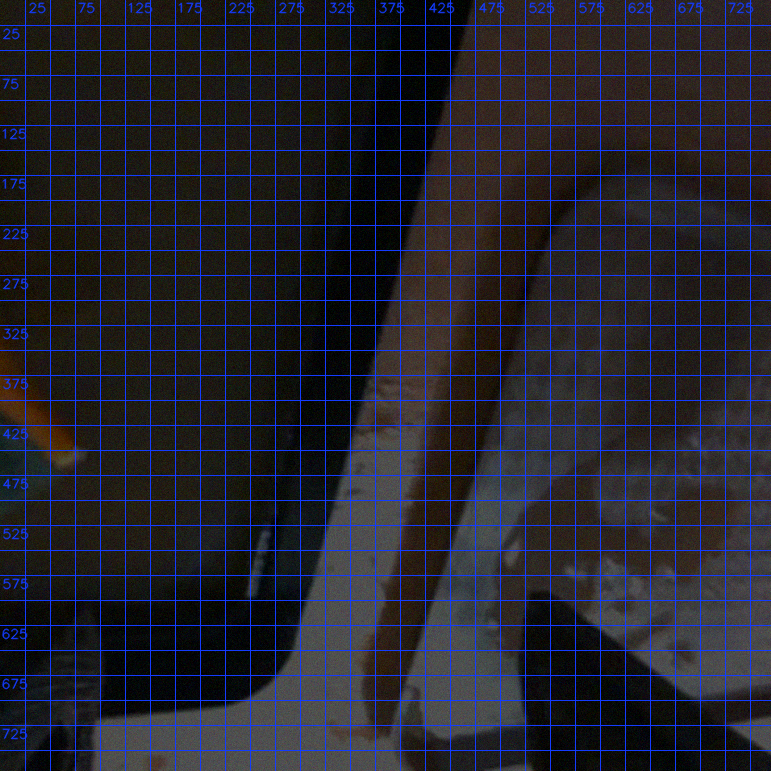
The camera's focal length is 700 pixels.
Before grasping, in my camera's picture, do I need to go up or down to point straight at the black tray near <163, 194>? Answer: up
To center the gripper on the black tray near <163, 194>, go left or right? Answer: left
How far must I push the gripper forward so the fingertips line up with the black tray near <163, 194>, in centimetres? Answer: 15.1 cm
